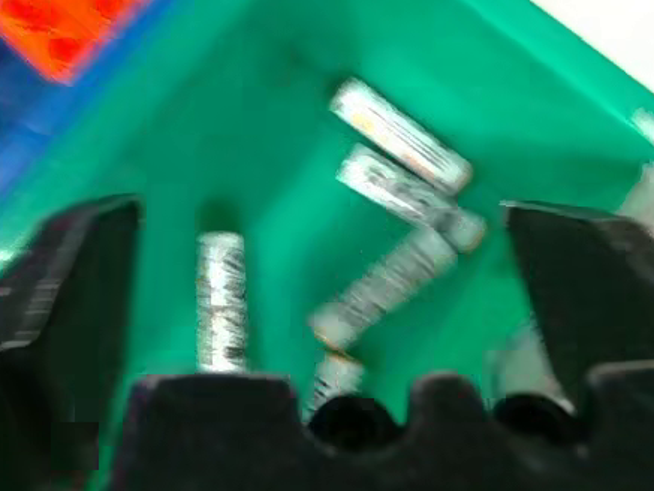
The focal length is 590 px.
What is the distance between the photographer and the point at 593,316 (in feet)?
0.260

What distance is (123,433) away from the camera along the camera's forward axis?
49 mm

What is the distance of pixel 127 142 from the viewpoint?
0.121m

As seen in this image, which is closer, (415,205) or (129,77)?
(129,77)

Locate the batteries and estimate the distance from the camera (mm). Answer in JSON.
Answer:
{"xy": [397, 135], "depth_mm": 200}

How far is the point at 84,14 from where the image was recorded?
159mm

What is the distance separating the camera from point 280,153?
0.202 meters

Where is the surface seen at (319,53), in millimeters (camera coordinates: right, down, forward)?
(-2, -63, 191)

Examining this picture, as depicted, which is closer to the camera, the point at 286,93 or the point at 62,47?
the point at 62,47

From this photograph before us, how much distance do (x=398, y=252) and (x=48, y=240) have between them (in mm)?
146

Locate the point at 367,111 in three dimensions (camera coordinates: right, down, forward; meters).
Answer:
(0.013, -0.045, 0.198)

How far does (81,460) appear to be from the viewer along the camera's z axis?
0.219ft

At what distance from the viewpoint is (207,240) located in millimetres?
186

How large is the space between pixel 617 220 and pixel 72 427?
0.072 metres

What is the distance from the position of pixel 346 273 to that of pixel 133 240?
117 millimetres

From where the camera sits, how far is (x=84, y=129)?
118mm

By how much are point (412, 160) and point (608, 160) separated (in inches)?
2.63

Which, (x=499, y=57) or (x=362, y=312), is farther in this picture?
(x=362, y=312)
